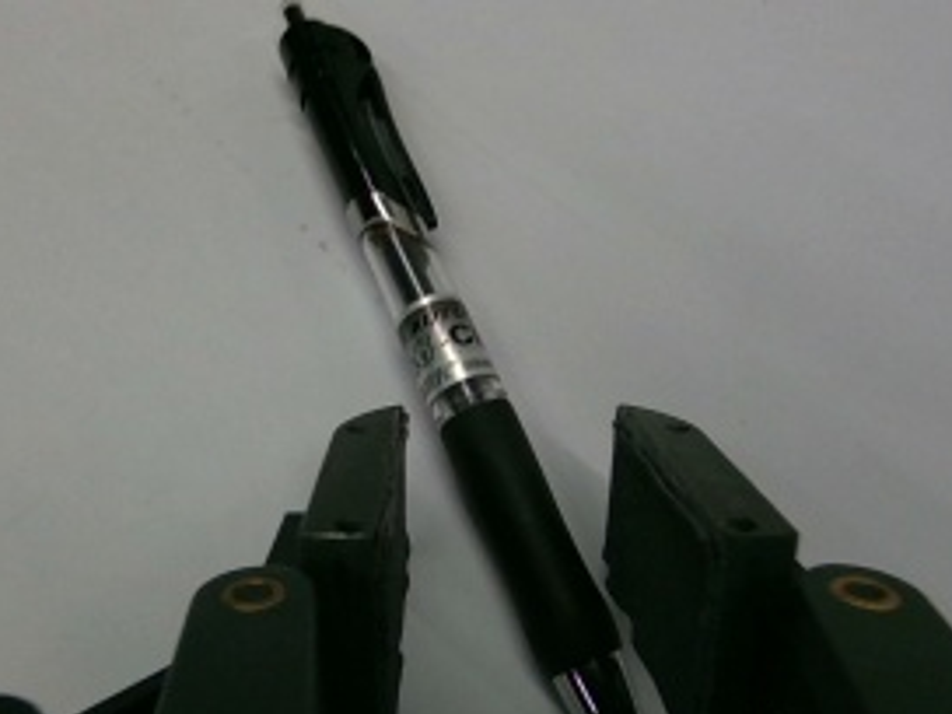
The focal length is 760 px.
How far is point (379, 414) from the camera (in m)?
0.10
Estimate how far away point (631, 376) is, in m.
0.13
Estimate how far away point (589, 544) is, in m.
0.11
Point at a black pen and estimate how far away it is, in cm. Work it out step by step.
Position in the image: (474, 404)
Opposite edges: (427, 412), (498, 382)
Size in the image = √((498 − 427)² + (412 − 382)²) = 77 px
Physical size ≈ 1.2 cm
Distance from the camera = focal length × physical size ÷ size in the image = 760 × 1.2 ÷ 77 = 11.8 cm
